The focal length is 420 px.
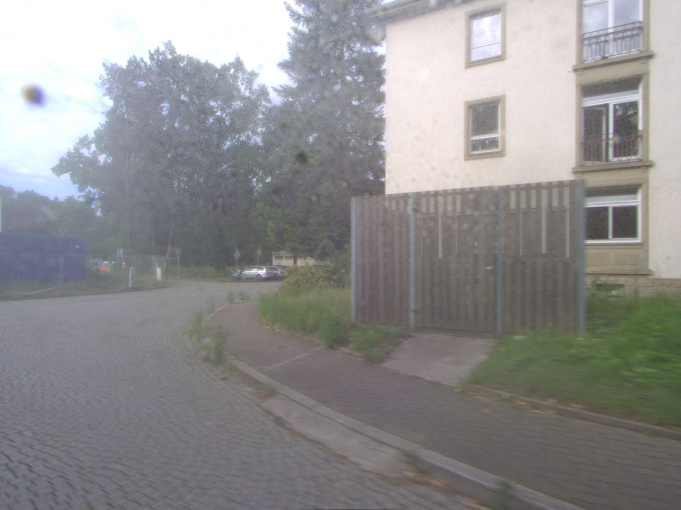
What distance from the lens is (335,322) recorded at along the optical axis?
24.1 ft

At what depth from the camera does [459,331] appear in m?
7.31

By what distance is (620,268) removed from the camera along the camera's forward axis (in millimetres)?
14049

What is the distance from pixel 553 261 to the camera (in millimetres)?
6632

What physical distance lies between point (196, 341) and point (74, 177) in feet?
219

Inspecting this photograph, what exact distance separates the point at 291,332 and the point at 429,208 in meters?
3.70

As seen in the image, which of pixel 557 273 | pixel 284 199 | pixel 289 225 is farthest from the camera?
pixel 284 199

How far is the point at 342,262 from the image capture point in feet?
54.5

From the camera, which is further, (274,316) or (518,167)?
(518,167)

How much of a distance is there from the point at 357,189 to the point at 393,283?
53.7ft

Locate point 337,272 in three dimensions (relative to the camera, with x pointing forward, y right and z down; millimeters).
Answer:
(16745, -107, 681)

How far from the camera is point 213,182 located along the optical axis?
39727mm

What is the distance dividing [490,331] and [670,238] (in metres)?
10.6

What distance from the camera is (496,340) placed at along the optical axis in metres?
6.95

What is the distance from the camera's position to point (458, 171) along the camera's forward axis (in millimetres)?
16814

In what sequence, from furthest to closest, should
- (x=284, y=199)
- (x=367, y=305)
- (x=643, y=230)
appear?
(x=284, y=199) > (x=643, y=230) > (x=367, y=305)

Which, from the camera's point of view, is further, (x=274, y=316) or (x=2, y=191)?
(x=2, y=191)

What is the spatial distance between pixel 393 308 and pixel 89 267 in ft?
76.8

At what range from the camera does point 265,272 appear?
43.2 metres

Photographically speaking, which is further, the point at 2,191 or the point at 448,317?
the point at 2,191

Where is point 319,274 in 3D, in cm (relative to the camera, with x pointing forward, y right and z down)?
(1631, -82, 75)

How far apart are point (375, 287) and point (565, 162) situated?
10784 mm

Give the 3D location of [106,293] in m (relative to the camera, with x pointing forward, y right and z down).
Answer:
(22.01, -12.18, 1.93)
